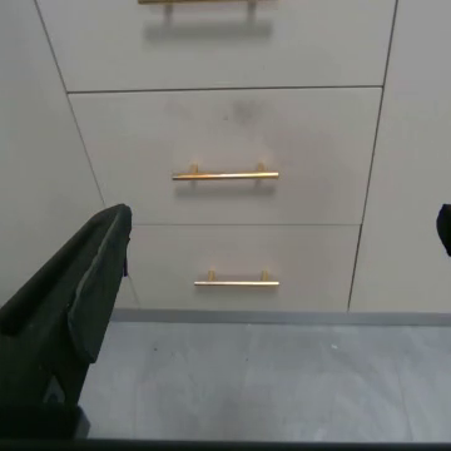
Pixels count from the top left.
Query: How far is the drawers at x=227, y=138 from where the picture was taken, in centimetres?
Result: 56.5 centimetres
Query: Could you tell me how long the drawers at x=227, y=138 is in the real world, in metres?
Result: 0.395 metres
